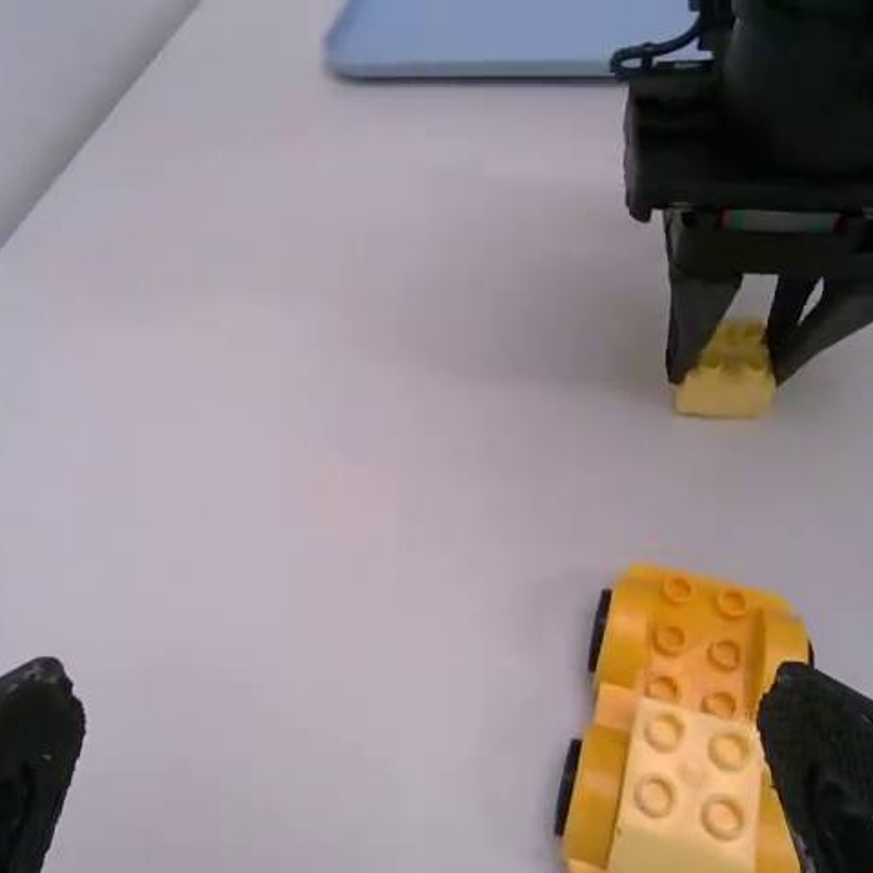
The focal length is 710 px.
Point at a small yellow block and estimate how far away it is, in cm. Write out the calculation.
Position in the image: (724, 390)
Opposite edges: (692, 368), (772, 368)
Apparent size = 772 − 692 = 80 px
True size ≈ 2.8 cm
Depth = focal length × true size / apparent size = 710 × 2.8 / 80 = 24.8 cm
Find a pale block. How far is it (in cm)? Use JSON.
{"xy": [688, 801], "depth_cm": 17.3}
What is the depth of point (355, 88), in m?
0.451
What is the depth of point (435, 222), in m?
0.367
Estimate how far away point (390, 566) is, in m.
0.262
